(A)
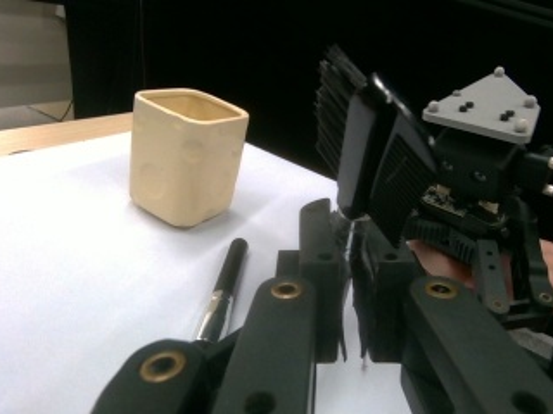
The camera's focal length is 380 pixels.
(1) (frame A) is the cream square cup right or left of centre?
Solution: left
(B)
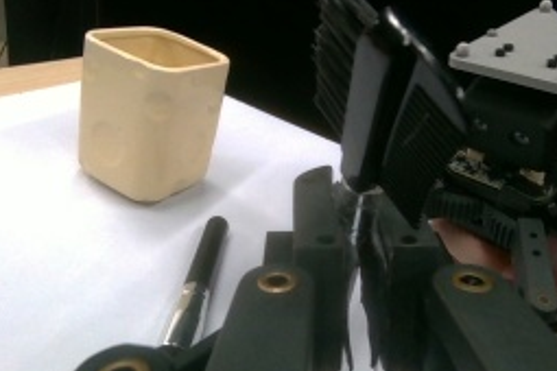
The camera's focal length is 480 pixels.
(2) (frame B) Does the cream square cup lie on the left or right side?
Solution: left
